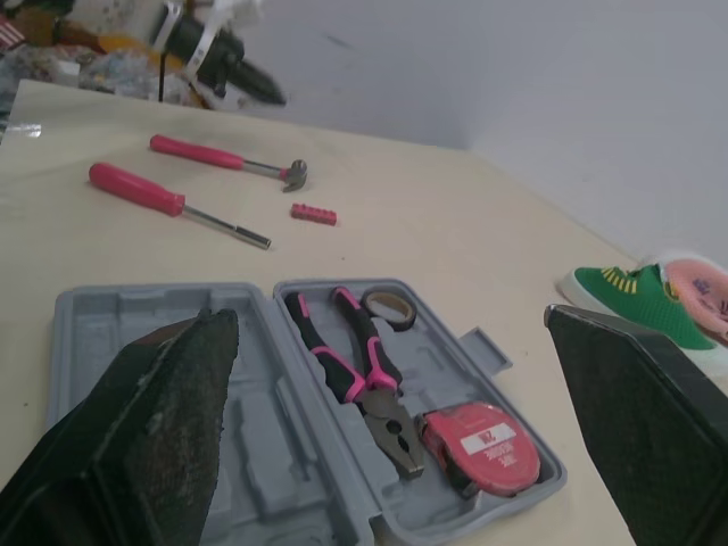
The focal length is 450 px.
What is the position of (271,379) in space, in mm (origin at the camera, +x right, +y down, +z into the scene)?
(-54, 59, 254)

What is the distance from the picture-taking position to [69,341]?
229 mm

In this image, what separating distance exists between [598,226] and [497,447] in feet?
1.874

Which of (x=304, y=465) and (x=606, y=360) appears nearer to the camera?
(x=606, y=360)

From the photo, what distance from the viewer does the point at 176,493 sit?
65 mm

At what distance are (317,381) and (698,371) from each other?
0.211 metres

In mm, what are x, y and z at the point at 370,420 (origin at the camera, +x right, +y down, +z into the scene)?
(2, 79, 245)

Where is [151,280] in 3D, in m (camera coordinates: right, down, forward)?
(-0.151, 0.004, 0.315)

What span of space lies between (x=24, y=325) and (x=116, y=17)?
327 millimetres

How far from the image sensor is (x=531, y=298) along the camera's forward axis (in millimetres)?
459

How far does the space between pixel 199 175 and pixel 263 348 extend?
0.921 feet

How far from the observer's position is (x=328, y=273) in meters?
0.390

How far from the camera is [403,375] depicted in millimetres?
285

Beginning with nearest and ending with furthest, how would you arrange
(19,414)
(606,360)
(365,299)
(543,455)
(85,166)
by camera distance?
(606,360)
(19,414)
(543,455)
(365,299)
(85,166)

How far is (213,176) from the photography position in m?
0.488

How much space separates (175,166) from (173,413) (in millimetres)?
472

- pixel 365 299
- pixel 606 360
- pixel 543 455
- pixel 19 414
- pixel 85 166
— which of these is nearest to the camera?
pixel 606 360

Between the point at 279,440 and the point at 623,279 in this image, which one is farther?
the point at 623,279

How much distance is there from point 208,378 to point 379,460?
0.168 meters

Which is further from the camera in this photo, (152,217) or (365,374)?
(152,217)

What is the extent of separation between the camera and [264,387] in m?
0.248

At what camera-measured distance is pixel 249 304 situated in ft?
0.996

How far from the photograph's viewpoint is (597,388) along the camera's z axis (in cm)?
8.0
